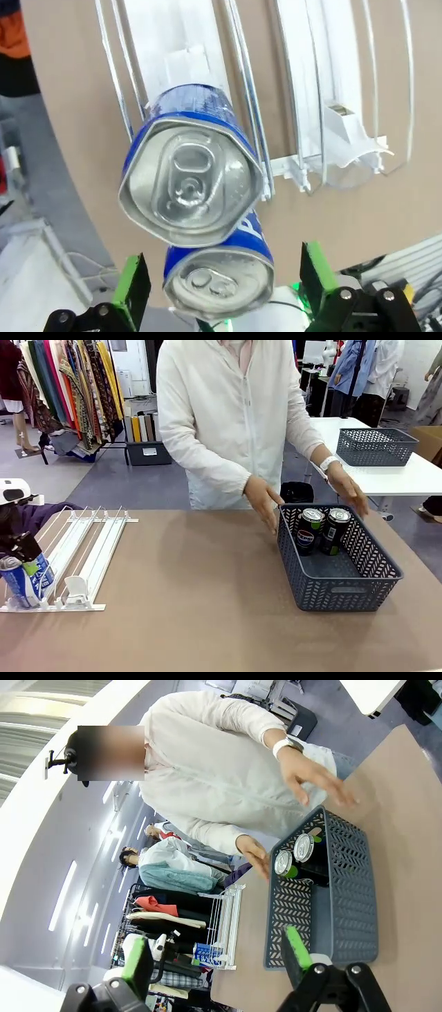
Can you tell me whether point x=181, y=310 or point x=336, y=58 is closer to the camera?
point x=181, y=310
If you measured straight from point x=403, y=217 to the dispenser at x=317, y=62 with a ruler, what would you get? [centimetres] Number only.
22.9
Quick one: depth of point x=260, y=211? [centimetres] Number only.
27.7
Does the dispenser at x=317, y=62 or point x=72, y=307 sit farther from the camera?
point x=72, y=307
